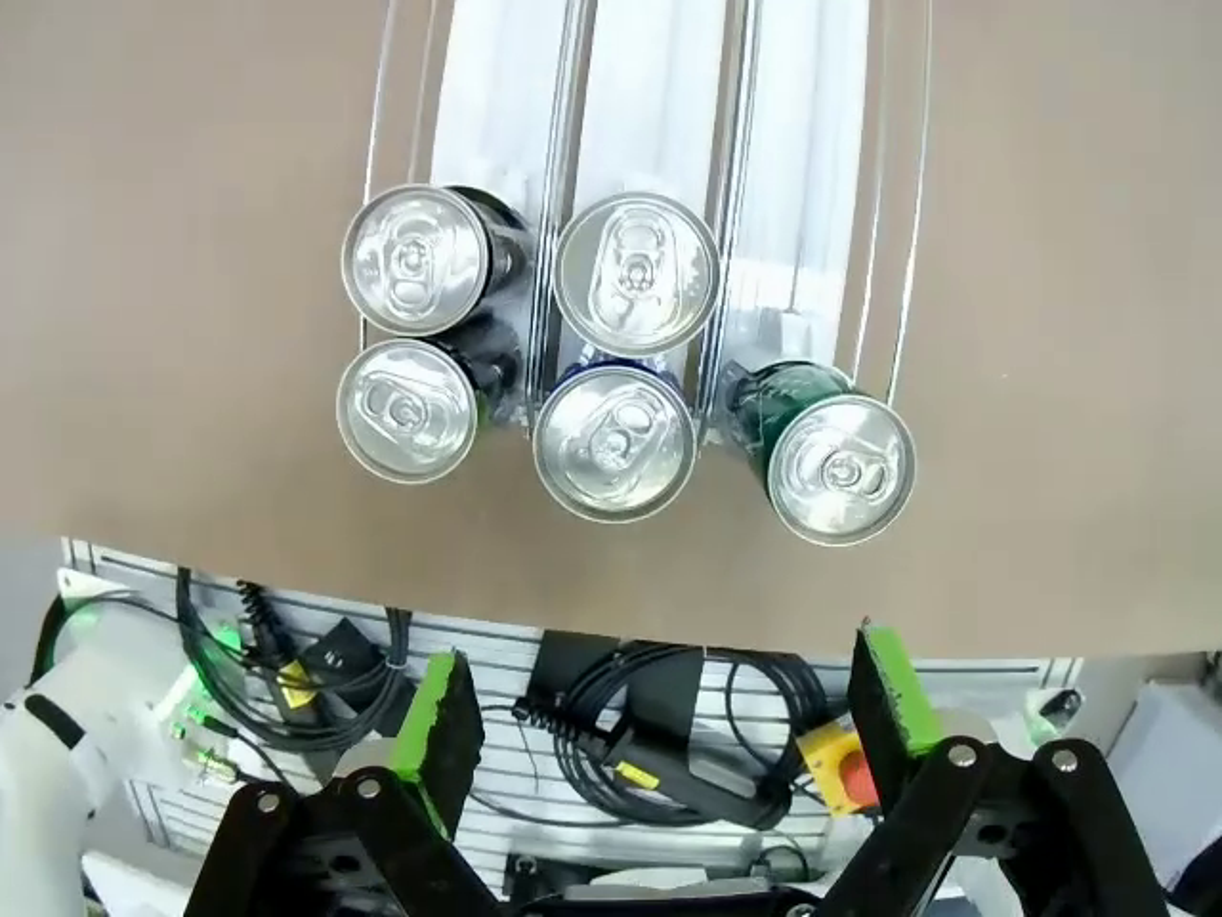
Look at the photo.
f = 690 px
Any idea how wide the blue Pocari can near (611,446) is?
about 5.1 cm
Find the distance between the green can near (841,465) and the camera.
about 21.7 cm
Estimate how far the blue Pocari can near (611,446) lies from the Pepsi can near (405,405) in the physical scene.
about 7.5 cm
